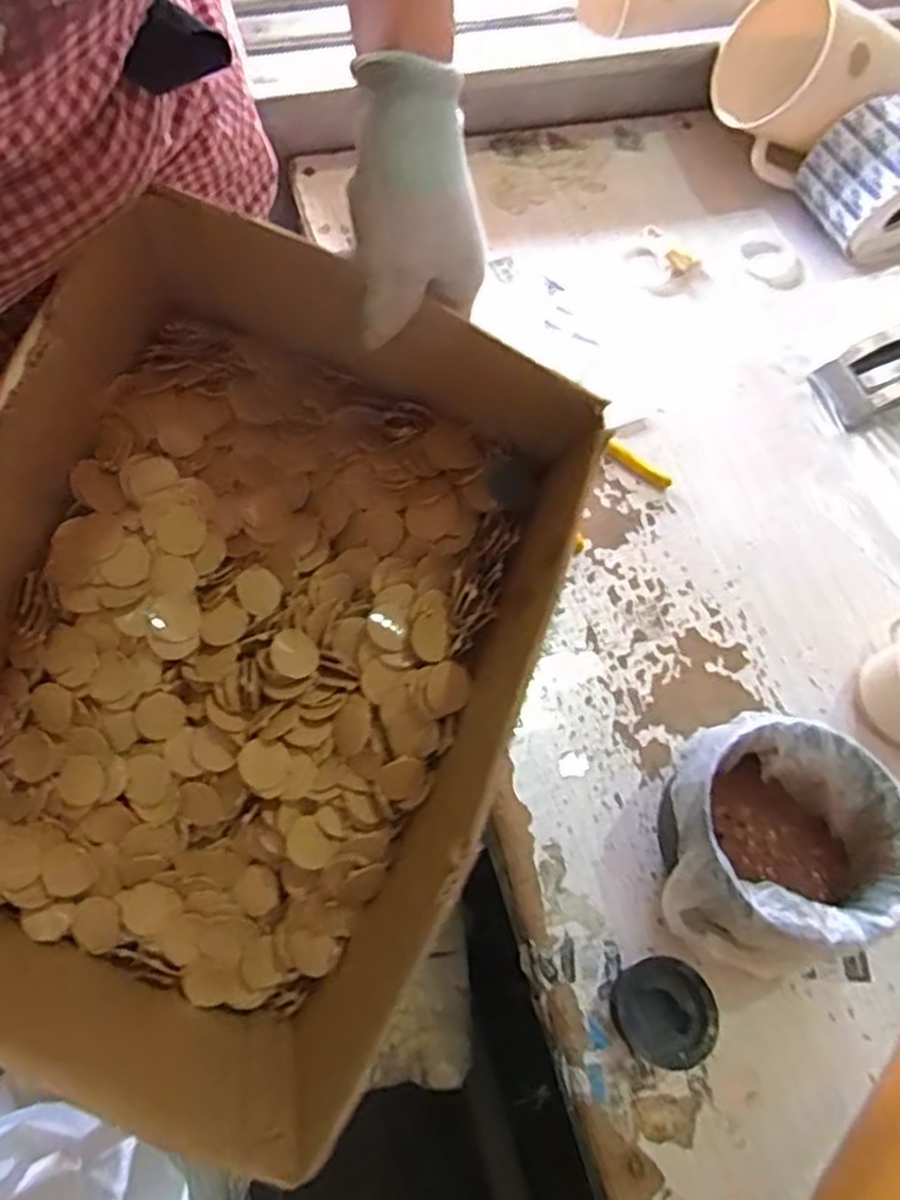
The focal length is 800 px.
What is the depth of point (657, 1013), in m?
0.56
